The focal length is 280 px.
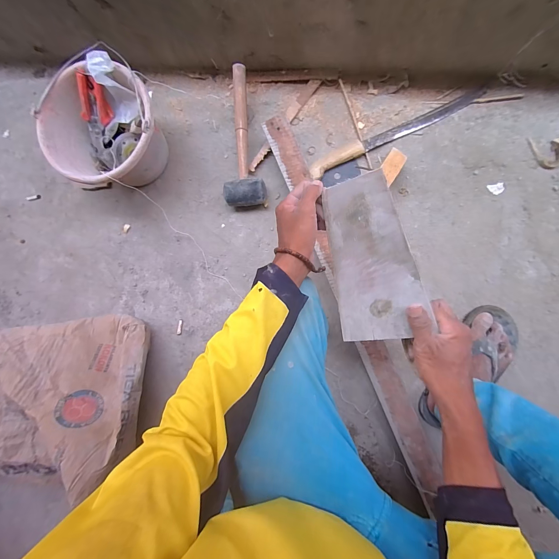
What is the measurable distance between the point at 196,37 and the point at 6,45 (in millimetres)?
513

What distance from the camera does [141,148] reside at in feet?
1.818

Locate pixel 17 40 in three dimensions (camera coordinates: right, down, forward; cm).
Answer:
(-64.3, -58.8, 68.7)

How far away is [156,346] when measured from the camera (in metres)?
0.697

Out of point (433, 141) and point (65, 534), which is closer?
point (65, 534)

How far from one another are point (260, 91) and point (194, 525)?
800 millimetres

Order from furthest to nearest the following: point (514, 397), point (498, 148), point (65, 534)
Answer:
1. point (498, 148)
2. point (514, 397)
3. point (65, 534)

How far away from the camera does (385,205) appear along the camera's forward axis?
34.1 cm

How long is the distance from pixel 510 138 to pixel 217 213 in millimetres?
662

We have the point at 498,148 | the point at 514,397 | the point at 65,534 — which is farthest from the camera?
the point at 498,148

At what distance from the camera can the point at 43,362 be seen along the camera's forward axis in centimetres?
58.2

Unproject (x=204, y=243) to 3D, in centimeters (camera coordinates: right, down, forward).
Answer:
(-18.4, -8.8, 68.2)

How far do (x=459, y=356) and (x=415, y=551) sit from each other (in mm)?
217

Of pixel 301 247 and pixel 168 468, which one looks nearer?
pixel 168 468

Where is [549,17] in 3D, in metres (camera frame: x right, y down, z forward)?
(0.444, -0.431, 0.459)

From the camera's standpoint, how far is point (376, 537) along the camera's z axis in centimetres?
32.0

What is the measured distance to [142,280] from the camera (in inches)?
27.94

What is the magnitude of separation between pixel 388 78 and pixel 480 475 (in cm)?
74.1

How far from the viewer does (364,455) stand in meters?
0.632

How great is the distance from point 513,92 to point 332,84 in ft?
1.265

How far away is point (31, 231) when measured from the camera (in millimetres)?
746

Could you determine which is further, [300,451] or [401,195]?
[401,195]

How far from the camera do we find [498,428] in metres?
0.423
